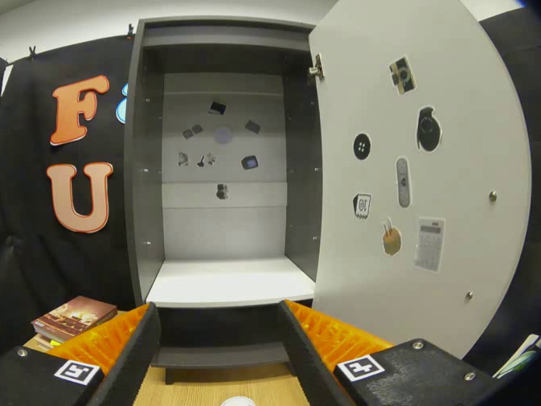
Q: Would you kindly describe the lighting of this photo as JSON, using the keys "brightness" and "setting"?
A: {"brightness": "well lit", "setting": "indoor"}
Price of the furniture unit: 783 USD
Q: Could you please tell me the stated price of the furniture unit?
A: The stated price of the furniture unit is 783 USD.
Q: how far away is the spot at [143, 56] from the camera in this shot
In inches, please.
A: 14.8 inches
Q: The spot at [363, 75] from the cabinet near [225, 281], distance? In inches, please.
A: 19.6 inches
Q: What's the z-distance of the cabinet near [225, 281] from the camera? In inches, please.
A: 20.8 inches
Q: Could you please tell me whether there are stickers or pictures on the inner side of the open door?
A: Yes, there are several pictures stuck on the door.
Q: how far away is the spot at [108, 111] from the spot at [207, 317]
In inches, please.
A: 34.4 inches
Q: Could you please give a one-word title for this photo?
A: Cupboard
